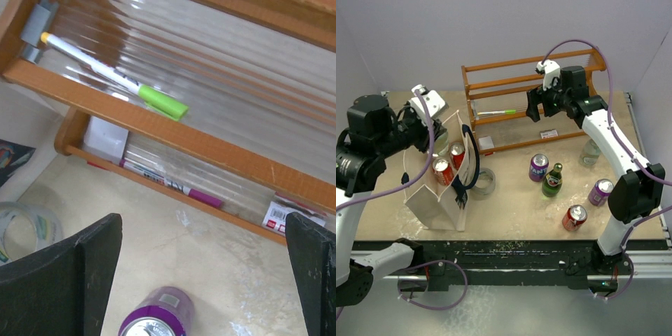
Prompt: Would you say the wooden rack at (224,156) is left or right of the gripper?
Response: Right.

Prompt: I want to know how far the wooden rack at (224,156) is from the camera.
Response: 232 mm.

